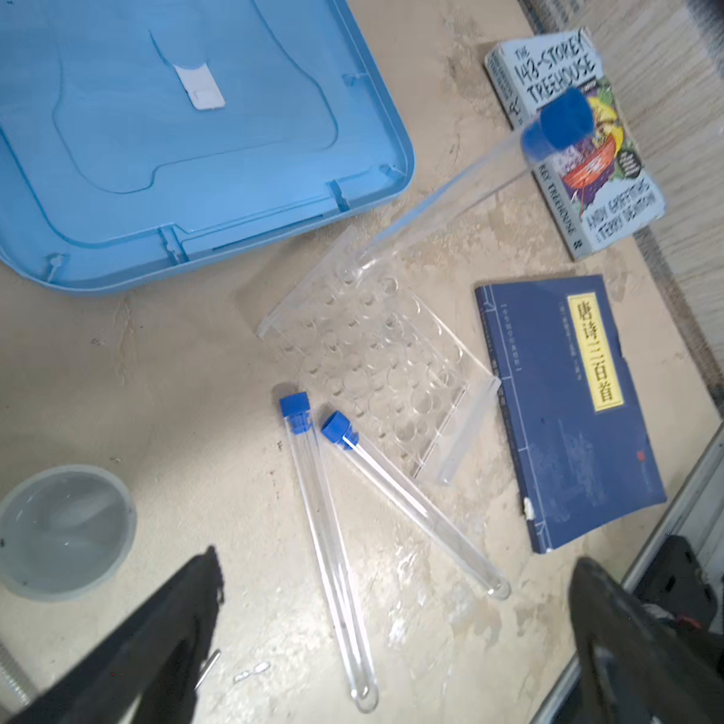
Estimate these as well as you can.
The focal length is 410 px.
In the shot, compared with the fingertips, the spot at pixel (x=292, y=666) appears lower.
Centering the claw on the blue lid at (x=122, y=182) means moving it 5.5 inches to the left and 2.6 inches up.
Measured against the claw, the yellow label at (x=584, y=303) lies right.
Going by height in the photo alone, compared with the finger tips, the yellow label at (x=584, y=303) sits higher.
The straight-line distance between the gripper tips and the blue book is 10.4 inches.
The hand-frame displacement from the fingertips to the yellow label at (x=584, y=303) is 6.5 inches to the right, 1.3 inches down and 10.3 inches forward.
